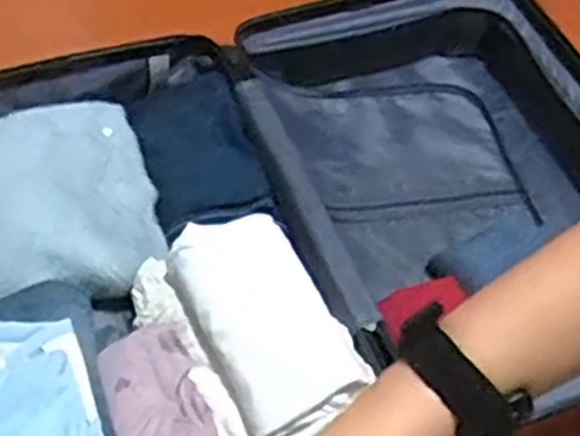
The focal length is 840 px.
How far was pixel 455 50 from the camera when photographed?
117.5cm

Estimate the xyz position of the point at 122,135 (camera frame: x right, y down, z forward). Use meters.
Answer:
(-0.188, -0.092, 0.935)

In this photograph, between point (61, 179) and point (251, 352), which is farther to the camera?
point (61, 179)

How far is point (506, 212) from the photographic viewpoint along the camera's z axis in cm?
103.0

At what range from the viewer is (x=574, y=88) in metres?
1.001

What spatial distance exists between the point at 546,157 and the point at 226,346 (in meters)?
0.509

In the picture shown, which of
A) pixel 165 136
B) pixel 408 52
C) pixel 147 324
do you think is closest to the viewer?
pixel 147 324

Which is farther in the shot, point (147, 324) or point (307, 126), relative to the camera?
point (307, 126)

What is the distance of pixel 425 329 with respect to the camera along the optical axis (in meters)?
0.368

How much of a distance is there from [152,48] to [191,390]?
1.417ft

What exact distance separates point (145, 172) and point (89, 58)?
0.186 meters

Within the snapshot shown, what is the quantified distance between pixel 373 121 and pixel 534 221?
23.6 centimetres

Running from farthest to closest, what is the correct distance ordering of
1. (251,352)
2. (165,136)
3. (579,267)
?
(165,136) > (251,352) > (579,267)

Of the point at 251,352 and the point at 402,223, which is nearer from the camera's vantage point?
the point at 251,352

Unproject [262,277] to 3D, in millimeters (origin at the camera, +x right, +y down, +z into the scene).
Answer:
(-27, 58, 818)

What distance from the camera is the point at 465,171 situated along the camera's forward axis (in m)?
1.064

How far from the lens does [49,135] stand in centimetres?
92.6

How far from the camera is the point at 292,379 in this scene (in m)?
0.770

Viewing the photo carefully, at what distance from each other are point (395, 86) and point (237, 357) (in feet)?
1.640

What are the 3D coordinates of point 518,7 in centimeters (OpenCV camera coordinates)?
(28.9, -26.6, 106.8)

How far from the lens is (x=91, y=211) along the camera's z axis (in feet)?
2.914

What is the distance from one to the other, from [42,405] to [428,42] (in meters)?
0.741

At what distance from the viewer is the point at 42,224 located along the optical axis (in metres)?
0.875
